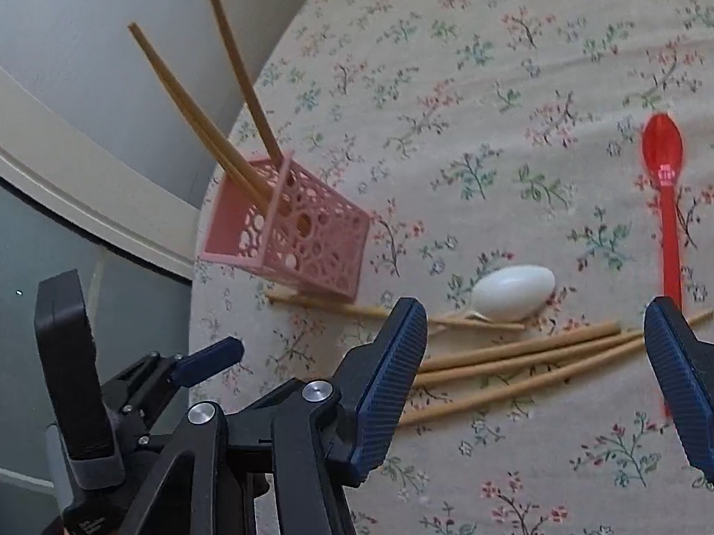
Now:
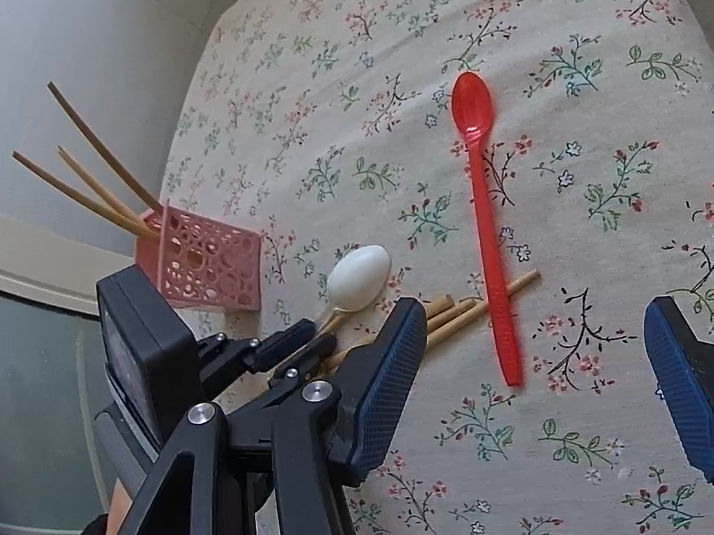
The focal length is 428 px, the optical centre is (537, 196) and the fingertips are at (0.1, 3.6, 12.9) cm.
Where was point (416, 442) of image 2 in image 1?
[544, 464]
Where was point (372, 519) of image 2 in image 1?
out of view
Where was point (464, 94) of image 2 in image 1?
[659, 134]
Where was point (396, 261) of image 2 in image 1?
[559, 279]
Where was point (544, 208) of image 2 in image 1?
out of view
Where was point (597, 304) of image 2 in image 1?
out of view
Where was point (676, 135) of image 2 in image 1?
out of view
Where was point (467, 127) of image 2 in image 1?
[660, 166]
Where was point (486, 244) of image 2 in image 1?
[670, 281]
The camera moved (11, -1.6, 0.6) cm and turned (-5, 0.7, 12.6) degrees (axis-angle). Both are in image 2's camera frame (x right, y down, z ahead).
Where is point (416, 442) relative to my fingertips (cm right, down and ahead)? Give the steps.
Match in image 1: (544, 464)
Lens distortion: too large to triangulate
Depth by eye: about 22.7 cm
Right of the camera: about -7.6 cm
Down from the camera: about 15.4 cm
From the fingertips = (right, down, depth) - fingertips = (-7.6, 15.4, 22.7) - (0.1, 3.6, 12.9) = (-7.7, 11.8, 9.8) cm
Between the fingers? no
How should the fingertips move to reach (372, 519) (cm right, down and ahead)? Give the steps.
Match in image 1: out of view, so can't triangulate
Depth by eye: about 22.0 cm
Right of the camera: about -11.7 cm
Down from the camera: about 22.8 cm
From the fingertips = (right, down, depth) - fingertips = (-11.7, 22.8, 22.0) - (0.1, 3.6, 12.9) = (-11.8, 19.2, 9.1) cm
Between the fingers? no
